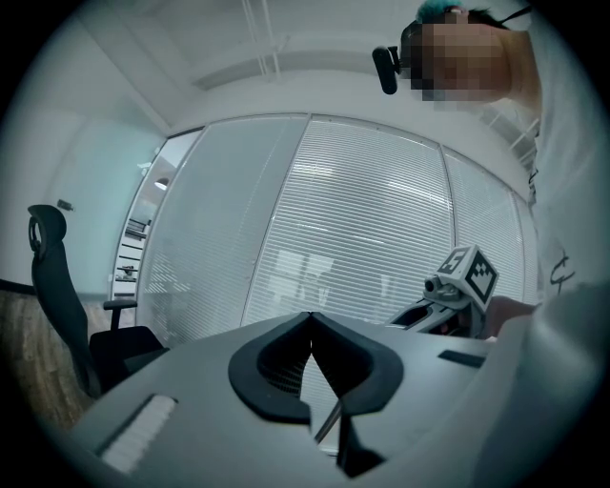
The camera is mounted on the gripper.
<question>What distance is point x=207, y=220 from the camera at, in cm?</question>
<answer>85.7 cm</answer>
<question>the depth at point x=301, y=210, in cm?</question>
<answer>79.0 cm</answer>
<question>How far into the scene is point x=273, y=302, counting from the camera, in cm?</question>
<answer>69.1 cm</answer>
<question>How far is point x=250, y=183 from where the picture was taken, in cm?</question>
<answer>87.8 cm</answer>
<question>So how much further back is point x=186, y=149 than point x=330, y=186, then, in cm?</question>
<answer>37.7 cm</answer>
